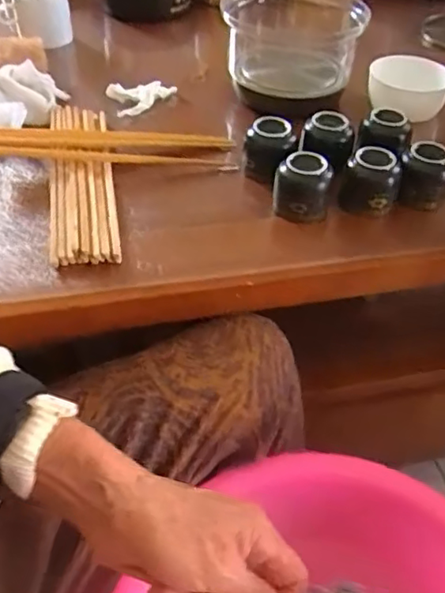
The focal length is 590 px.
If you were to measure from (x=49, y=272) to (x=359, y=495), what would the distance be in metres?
0.310

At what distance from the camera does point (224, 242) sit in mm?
505

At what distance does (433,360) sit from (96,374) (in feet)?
1.297

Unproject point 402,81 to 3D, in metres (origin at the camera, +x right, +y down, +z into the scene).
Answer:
(0.207, -0.247, 0.649)

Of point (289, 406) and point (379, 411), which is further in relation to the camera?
point (379, 411)

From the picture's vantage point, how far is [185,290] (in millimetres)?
467

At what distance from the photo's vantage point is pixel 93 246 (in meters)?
0.475

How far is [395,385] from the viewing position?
2.186ft

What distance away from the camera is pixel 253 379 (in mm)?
460

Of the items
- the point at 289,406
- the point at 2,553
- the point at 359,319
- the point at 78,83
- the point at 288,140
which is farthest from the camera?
the point at 78,83

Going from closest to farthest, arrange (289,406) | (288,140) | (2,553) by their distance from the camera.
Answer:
1. (2,553)
2. (289,406)
3. (288,140)

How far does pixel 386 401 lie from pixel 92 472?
1.469 ft

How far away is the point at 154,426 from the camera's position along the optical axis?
0.444 meters

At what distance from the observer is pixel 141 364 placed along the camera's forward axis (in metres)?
0.459

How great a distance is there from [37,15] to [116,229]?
42.6 cm

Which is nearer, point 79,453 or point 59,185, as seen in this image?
point 79,453

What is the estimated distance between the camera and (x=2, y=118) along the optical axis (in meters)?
0.608

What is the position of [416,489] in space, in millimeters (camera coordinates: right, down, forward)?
(158, 156, 485)

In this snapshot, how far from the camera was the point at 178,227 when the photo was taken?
520mm

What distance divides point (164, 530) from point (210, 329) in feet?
0.663

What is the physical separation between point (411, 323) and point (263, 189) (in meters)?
0.300

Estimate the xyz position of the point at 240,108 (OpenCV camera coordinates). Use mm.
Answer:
(22, -227, 690)

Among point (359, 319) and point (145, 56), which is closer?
point (359, 319)
